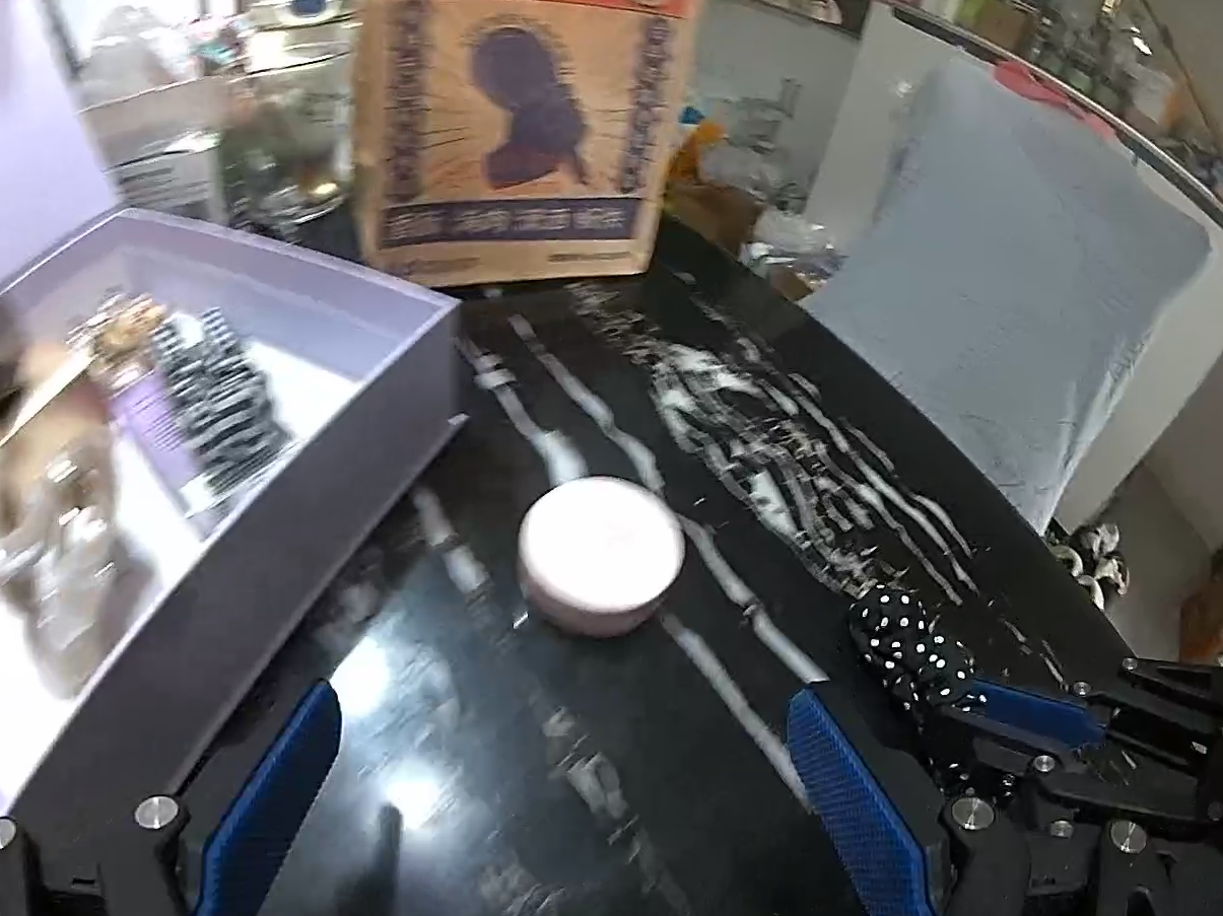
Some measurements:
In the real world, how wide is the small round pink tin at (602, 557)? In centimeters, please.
approximately 5.0 cm
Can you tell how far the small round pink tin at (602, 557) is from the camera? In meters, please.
approximately 0.190 m
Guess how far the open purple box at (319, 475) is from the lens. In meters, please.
approximately 0.167 m
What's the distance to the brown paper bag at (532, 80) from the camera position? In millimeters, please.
approximately 230 mm
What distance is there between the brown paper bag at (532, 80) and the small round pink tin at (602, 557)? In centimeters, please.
approximately 21.1 cm
